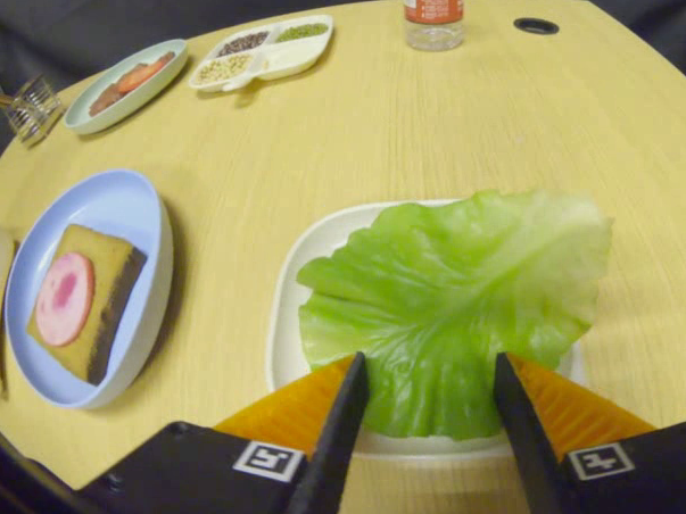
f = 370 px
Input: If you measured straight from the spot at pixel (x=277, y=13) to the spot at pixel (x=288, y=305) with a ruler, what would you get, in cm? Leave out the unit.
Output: 64.7
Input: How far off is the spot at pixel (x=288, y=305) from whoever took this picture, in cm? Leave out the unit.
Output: 17.7
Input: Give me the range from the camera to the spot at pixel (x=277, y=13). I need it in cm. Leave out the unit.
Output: 53.0
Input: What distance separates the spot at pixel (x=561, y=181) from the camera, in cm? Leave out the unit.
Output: 18.3
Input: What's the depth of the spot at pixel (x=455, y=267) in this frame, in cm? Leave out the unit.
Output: 14.5
